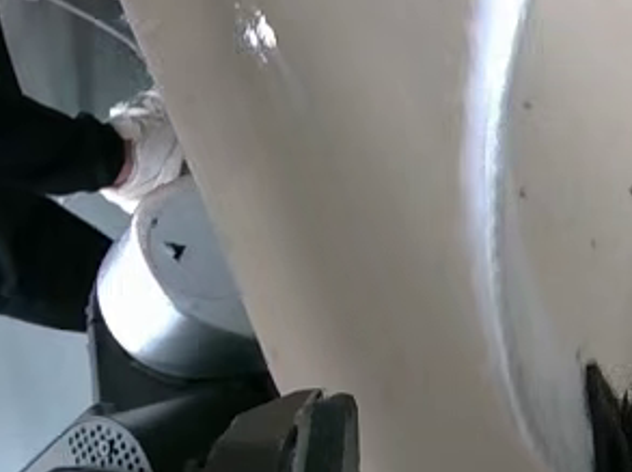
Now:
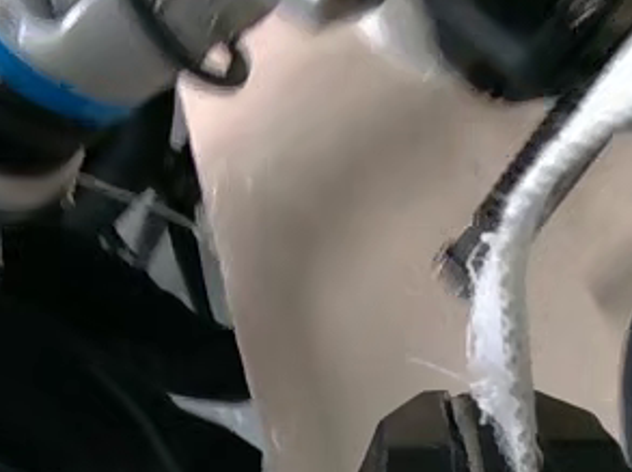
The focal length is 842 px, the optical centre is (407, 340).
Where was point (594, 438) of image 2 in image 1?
on the gripper
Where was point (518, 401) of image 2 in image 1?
moved
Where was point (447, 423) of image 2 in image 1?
on the gripper
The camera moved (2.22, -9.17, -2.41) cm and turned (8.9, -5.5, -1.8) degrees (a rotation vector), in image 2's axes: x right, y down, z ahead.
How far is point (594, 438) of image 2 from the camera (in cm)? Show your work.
In image 1: it moves with the camera, so can't triangulate
Estimated depth ≈ 7.6 cm
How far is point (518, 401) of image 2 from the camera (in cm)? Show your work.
In image 1: it moved, so can't triangulate
Estimated depth ≈ 7.5 cm
